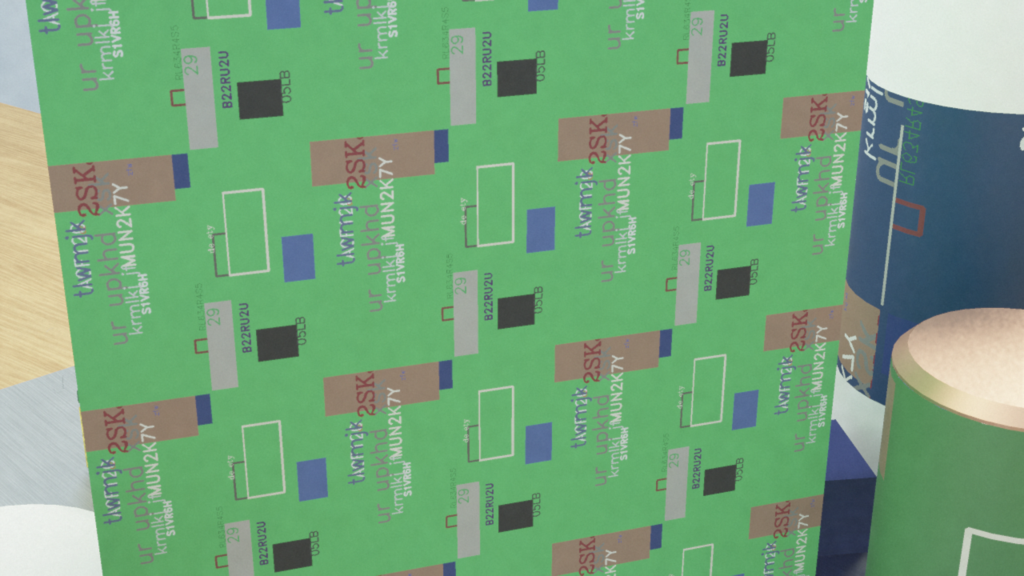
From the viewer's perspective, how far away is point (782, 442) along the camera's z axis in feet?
1.360

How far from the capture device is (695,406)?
0.400 m

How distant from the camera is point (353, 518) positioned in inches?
14.91

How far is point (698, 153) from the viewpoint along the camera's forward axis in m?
0.369

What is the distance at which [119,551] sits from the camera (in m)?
0.361

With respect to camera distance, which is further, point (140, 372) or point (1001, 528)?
point (1001, 528)

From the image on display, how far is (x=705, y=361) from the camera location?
1.295 ft

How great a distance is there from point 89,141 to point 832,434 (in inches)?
12.03

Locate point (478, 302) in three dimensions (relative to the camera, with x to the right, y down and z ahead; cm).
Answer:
(-0.9, 0.4, 36.6)

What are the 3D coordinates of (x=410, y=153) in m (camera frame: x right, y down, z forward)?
(-0.024, -0.033, 0.344)

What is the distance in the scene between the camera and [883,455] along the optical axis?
0.416m

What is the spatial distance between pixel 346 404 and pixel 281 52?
9.3 centimetres

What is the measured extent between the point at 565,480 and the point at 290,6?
0.152 metres

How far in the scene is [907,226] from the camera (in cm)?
49.4

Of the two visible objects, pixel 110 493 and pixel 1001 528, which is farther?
pixel 1001 528

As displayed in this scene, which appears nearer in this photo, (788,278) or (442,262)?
(442,262)

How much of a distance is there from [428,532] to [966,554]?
14.7cm

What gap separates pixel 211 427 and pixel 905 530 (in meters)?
0.196

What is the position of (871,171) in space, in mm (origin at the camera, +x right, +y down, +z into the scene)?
(127, -41, 505)

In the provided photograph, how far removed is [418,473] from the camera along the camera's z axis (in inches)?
14.95

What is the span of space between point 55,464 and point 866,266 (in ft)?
1.051
